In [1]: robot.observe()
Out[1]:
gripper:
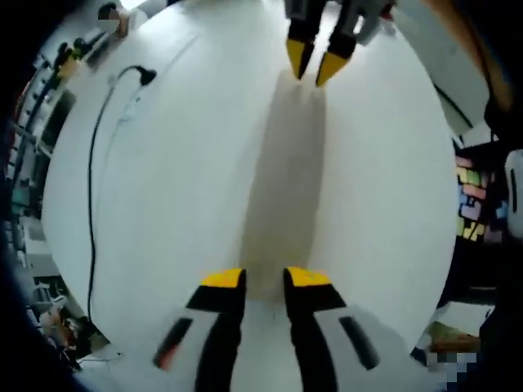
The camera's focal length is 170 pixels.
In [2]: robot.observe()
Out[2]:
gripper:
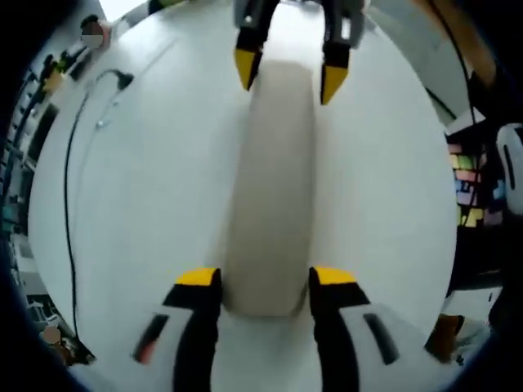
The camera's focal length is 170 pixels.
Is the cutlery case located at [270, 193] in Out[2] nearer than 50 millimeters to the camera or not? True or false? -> False.
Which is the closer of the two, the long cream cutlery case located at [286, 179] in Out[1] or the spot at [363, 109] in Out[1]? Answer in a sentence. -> The long cream cutlery case located at [286, 179] in Out[1] is closest.
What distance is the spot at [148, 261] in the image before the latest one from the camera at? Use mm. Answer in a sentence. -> That's 157 millimeters.
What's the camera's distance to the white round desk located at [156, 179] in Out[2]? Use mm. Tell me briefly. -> Roughly 140 millimeters.
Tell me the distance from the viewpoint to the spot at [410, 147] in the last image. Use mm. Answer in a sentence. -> It's about 161 millimeters away.
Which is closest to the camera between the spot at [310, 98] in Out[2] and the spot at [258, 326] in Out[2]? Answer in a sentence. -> The spot at [258, 326] in Out[2] is closer to the camera.
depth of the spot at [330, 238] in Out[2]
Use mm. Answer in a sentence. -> That's 133 millimeters.
